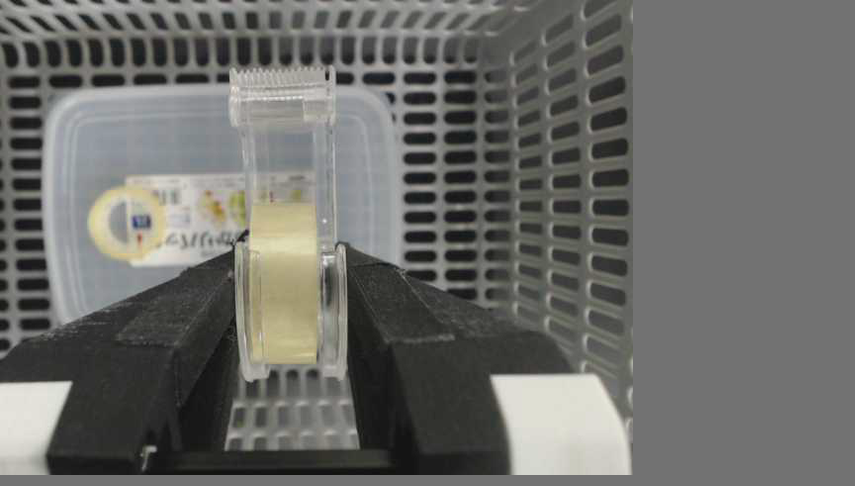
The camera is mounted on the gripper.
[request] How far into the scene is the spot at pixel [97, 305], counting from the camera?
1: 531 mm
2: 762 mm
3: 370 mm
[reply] 3
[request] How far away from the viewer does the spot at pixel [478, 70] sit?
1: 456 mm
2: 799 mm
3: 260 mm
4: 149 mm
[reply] 1
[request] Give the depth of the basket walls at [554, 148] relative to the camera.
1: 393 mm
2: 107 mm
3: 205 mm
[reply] 1
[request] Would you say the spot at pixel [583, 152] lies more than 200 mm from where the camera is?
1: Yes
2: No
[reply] 1
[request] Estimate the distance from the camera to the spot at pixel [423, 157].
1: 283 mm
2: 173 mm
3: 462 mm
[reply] 3
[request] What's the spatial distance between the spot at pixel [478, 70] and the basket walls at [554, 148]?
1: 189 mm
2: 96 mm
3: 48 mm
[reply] 2
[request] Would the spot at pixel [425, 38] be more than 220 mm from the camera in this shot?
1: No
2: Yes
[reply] 2
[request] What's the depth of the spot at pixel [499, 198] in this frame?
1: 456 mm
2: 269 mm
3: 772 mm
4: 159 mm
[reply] 1
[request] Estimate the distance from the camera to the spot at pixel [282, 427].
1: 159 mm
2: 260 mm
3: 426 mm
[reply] 3
